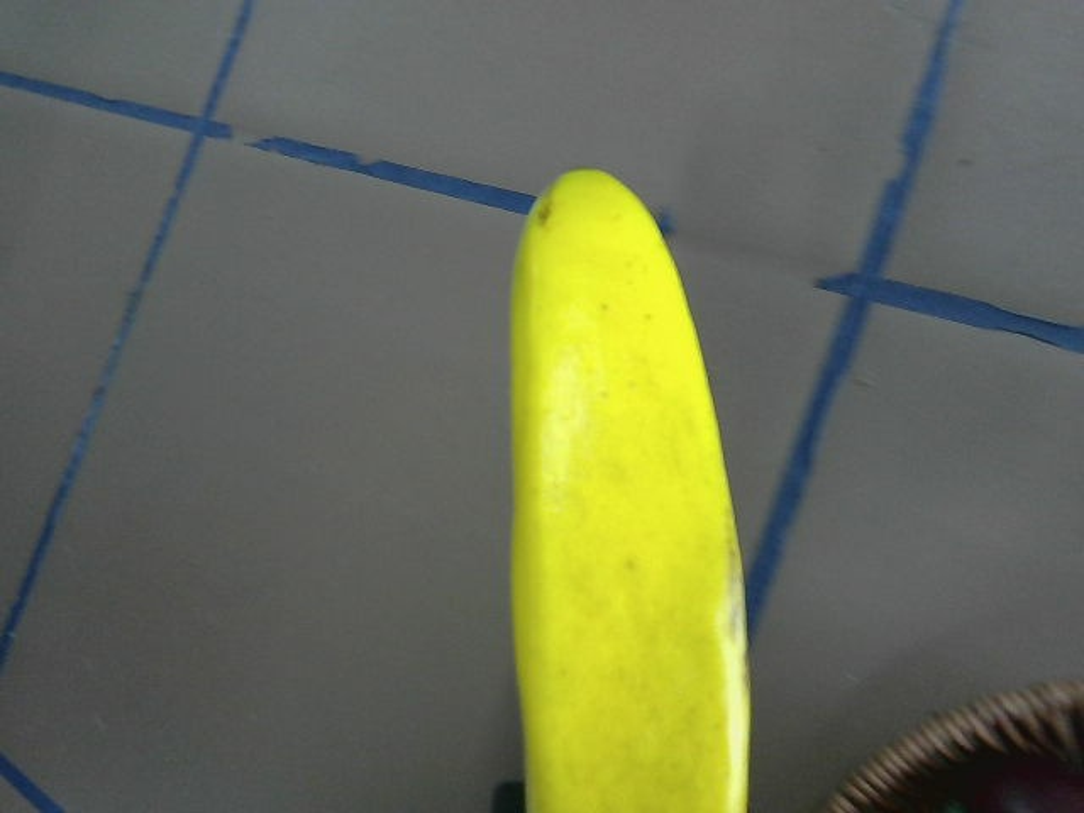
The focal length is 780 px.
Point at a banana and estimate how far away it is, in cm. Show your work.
Location: (627, 563)
Edge pixels: (516, 498), (727, 487)
Size in pixels = √((727 - 516)² + (498 - 487)²) = 211 px
Real size ≈ 4.2 cm
Depth = focal length × real size / size in pixels = 780 × 4.2 / 211 = 15.5 cm
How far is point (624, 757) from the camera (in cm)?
14.0
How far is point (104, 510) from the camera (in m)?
0.464
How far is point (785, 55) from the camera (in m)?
0.346
